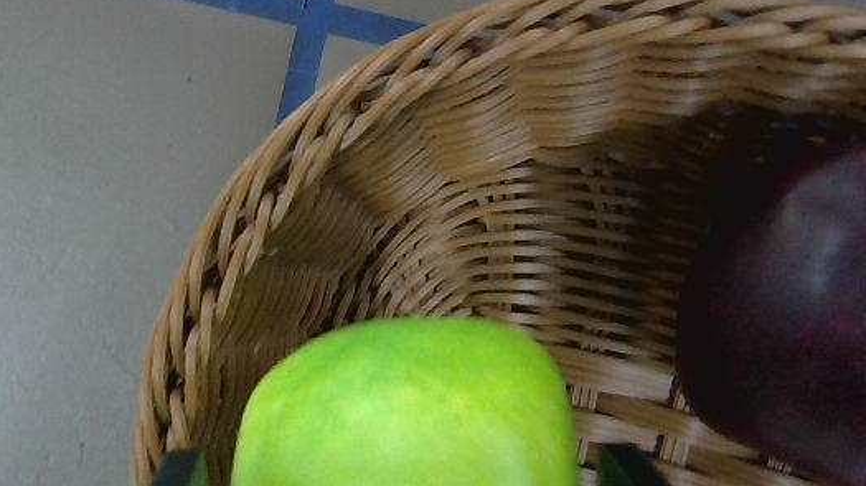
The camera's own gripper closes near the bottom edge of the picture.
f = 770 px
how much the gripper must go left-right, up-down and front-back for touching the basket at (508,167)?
3.9 centimeters to the right, 5.9 centimeters up, 8.1 centimeters forward.
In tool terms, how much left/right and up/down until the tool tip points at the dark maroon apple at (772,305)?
9.3 centimeters to the right, 2.9 centimeters up.
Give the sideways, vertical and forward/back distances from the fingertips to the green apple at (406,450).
0.2 centimeters to the right, 0.2 centimeters up, 0.8 centimeters forward.
